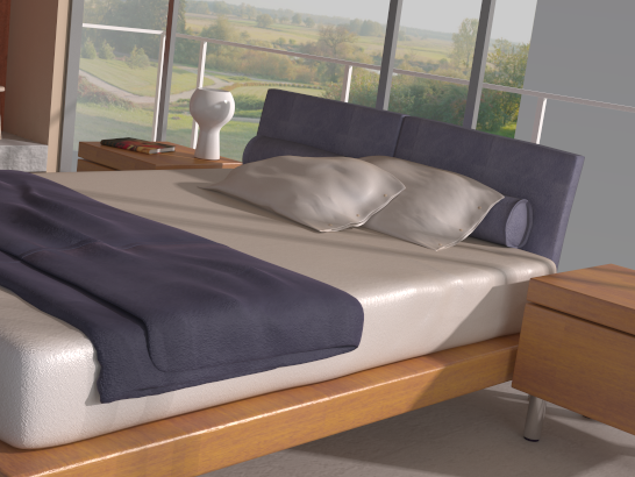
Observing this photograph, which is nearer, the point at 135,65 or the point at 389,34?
the point at 389,34

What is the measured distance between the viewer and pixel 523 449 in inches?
136

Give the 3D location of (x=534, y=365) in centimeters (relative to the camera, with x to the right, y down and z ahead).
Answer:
(72, 42, 343)

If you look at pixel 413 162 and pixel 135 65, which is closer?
pixel 413 162

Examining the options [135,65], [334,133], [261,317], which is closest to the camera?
[261,317]

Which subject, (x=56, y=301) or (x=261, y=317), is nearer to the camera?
(x=56, y=301)

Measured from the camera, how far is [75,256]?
9.22ft

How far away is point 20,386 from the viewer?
2.21 m

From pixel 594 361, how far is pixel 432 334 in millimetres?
528

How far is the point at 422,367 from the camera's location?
10.5ft

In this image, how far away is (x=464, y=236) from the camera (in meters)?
3.76

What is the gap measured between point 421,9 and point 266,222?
821 inches

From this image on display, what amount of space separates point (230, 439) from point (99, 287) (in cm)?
50

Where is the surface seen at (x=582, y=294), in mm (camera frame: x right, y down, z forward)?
(844, 180, 3295)

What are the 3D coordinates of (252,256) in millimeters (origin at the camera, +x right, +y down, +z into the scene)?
(-199, 56, 3184)

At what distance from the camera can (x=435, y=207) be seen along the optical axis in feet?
12.5

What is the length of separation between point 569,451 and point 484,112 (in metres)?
21.6

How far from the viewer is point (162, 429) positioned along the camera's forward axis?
8.12 ft

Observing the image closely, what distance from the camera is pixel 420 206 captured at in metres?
3.83

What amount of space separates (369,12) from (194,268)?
70.6ft

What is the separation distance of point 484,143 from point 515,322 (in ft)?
2.72

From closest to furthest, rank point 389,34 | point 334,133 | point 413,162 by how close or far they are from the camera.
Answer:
point 413,162
point 334,133
point 389,34

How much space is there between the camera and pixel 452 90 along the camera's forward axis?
24.3 m
